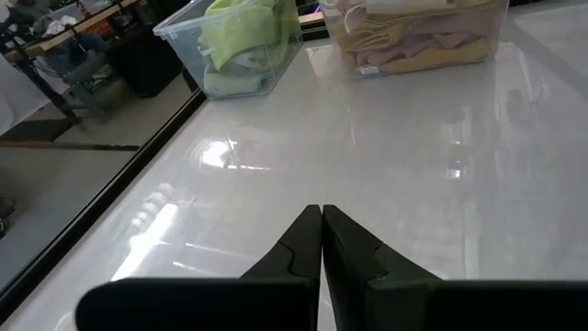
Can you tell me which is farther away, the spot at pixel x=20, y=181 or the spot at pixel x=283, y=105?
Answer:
The spot at pixel x=20, y=181.
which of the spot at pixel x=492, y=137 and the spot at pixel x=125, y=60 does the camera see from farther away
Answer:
The spot at pixel x=125, y=60.
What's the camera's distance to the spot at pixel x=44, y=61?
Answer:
3.0m.
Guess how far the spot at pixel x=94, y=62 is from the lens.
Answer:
3.3m.
